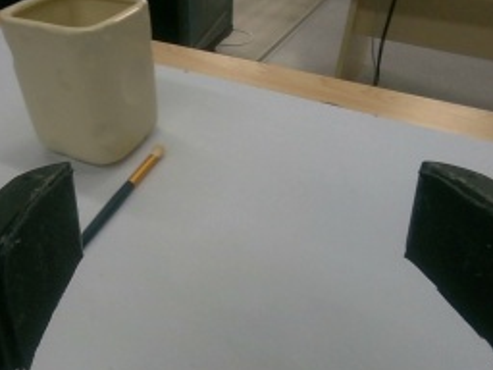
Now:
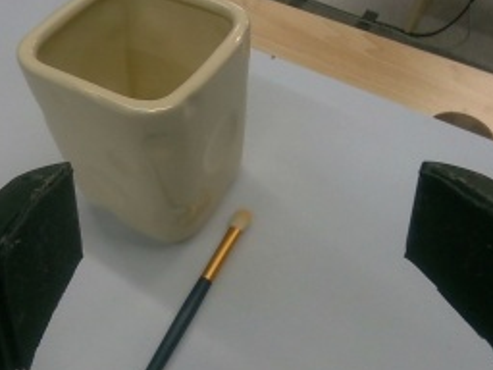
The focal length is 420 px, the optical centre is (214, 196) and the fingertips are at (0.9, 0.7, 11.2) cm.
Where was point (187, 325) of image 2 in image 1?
[116, 209]
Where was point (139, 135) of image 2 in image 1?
[76, 51]
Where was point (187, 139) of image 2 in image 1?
[108, 60]
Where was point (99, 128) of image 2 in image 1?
[50, 53]
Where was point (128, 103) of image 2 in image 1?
[67, 28]
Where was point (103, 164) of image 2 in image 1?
[54, 89]
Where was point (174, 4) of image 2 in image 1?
[101, 2]
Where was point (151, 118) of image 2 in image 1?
[82, 37]
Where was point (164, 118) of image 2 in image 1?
[91, 38]
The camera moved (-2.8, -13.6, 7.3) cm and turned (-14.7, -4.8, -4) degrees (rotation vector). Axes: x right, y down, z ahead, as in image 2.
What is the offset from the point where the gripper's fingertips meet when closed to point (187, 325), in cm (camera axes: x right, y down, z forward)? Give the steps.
In image 1: (116, 209)
Lens distortion: small
Corrected for the turn = (116, 209) rotated by (14.7, 4.8, 4) degrees = (154, 94)
Parallax in y = 94 - 325 = -231 px
Pixels from centre = 94 - 196 = -102 px
Depth = (focal length * move down - pixels from centre * move ahead) / parallax = (420 * (-13.6) - (-102) * 7.3) / (-231) = (-5712 - (-744.6)) / (-231) = -4967.4 / (-231) = 21.5 cm
Right of the camera = (x - centre x) * depth / focal length = (187 - 214) * 21.5 / 420 = -1.4 cm
Down from the camera = (y - centre y) * depth / focal length = (325 - 196) * 21.5 / 420 = 6.6 cm
Offset = (right, down, depth) - fingertips = (-1.4, 6.6, 21.5) - (0.9, 0.7, 11.2) = (-2.3, 5.9, 10.3) cm
Would the fingertips close on that exact spot? no
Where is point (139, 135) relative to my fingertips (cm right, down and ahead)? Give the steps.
In image 1: (76, 51)
Lens distortion: small
Corrected for the turn = (76, 51) rotated by (14.7, 4.8, 4) degrees = (114, -89)
Parallax in y = -89 - 135 = -224 px
Pixels from centre = -89 - 196 = -285 px
Depth = (focal length * move down - pixels from centre * move ahead) / parallax = (420 * (-13.6) - (-285) * 7.3) / (-224) = (-5712 - (-2080.5)) / (-224) = -3631.5 / (-224) = 16.2 cm
Right of the camera = (x - centre x) * depth / focal length = (139 - 214) * 16.2 / 420 = -2.9 cm
Down from the camera = (y - centre y) * depth / focal length = (135 - 196) * 16.2 / 420 = -2.4 cm
Offset = (right, down, depth) - fingertips = (-2.9, -2.4, 16.2) - (0.9, 0.7, 11.2) = (-3.8, -3.1, 5.0) cm
Would the fingertips close on that exact spot? no
